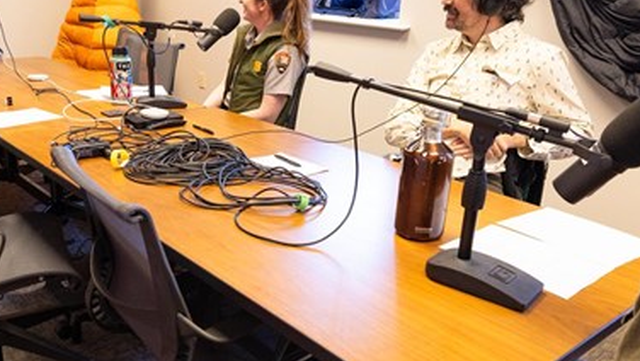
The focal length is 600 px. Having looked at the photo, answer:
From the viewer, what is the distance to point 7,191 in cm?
351

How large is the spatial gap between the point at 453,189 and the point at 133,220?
88cm

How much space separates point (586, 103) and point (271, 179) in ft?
5.03

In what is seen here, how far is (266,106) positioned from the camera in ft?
8.05

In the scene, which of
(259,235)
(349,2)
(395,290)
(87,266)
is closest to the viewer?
(395,290)

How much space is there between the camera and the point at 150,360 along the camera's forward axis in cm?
209

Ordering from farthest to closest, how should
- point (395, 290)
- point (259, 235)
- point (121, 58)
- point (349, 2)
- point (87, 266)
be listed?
point (349, 2) > point (121, 58) > point (87, 266) > point (259, 235) > point (395, 290)

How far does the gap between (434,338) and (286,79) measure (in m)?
1.66

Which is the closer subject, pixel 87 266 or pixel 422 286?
pixel 422 286

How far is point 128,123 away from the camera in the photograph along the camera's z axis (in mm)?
2110

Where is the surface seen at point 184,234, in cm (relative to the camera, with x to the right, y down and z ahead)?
(-28, 11, 129)

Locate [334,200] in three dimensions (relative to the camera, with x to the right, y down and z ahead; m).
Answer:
(0.04, 0.05, 1.50)

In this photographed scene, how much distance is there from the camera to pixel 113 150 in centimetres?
181

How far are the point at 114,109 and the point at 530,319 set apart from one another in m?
1.87

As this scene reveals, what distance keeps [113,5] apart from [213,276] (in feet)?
12.6

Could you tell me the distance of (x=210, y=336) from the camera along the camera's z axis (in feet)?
3.78

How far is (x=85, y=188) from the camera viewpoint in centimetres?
115

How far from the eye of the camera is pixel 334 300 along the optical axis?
104 centimetres

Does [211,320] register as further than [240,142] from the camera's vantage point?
No

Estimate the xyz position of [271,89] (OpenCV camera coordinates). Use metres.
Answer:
(-0.19, -0.37, 2.44)

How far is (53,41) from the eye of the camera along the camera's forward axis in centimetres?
489

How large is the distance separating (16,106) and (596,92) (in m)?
2.31

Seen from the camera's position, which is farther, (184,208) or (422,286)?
(184,208)
